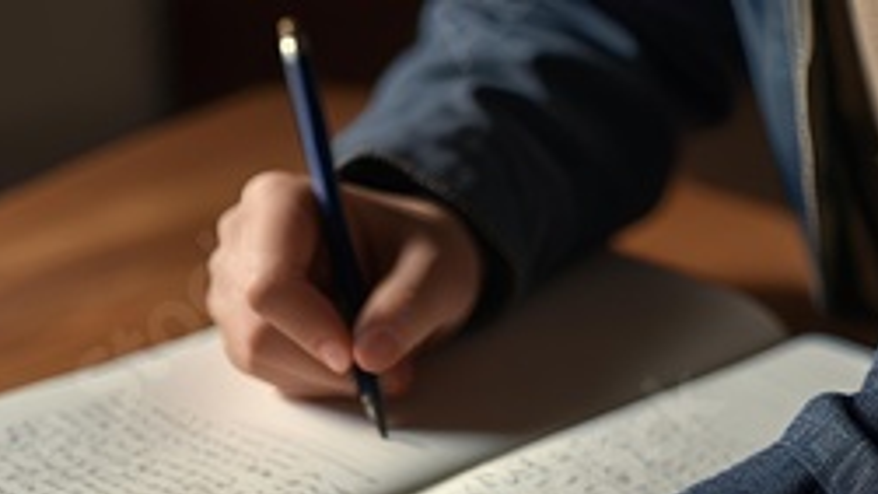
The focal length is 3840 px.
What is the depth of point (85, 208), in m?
1.507
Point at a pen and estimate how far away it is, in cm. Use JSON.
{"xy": [327, 201], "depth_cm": 129.9}
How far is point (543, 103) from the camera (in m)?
1.418
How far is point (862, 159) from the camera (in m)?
1.415
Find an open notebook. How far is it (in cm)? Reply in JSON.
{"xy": [274, 478], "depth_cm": 122.9}
